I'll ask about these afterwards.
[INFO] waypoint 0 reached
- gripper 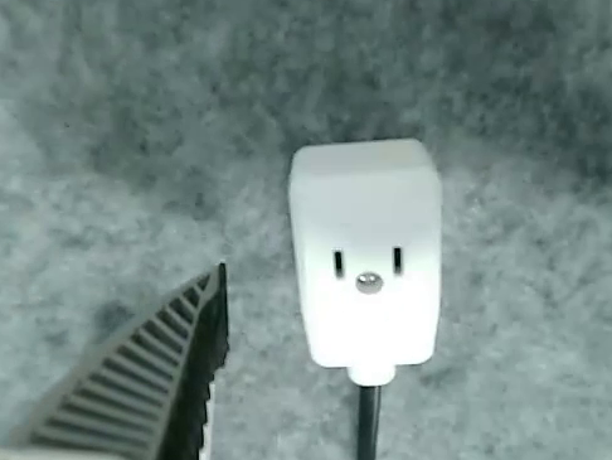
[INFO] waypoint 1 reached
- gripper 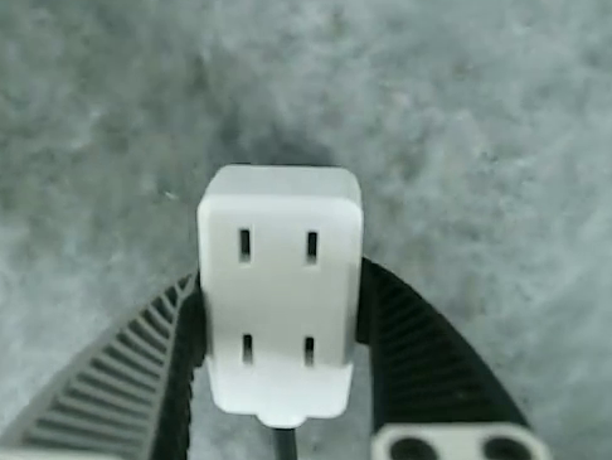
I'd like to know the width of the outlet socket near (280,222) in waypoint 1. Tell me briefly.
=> Width-wise, the outlet socket near (280,222) in waypoint 1 comes in at 30 millimeters.
